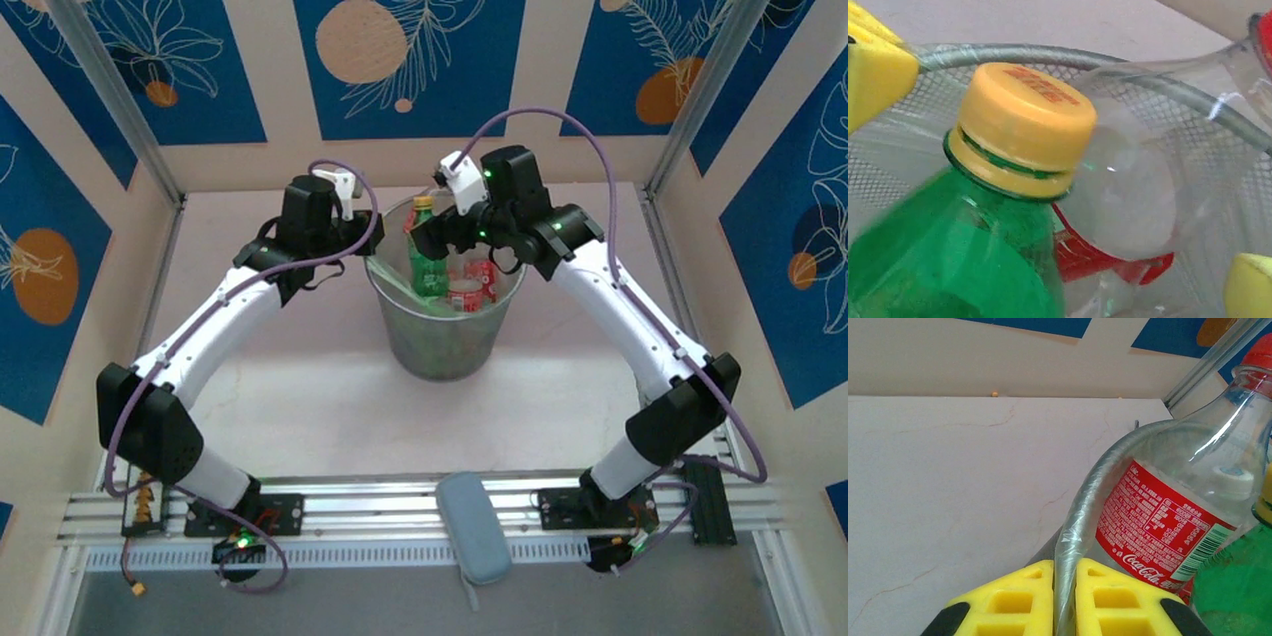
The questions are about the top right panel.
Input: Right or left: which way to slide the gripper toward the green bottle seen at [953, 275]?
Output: left
